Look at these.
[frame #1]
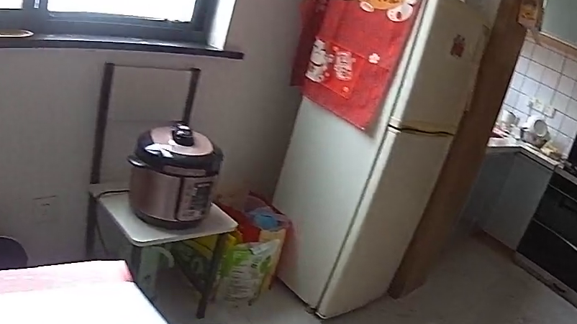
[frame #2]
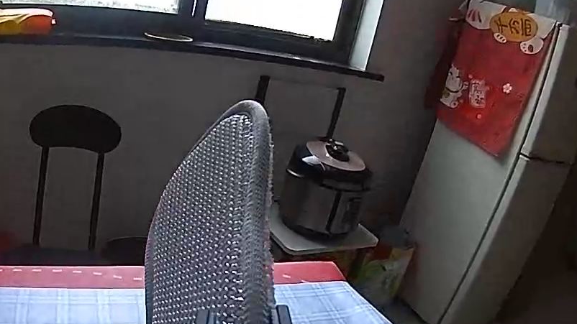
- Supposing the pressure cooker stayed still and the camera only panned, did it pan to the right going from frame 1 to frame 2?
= no
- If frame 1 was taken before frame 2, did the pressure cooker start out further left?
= yes
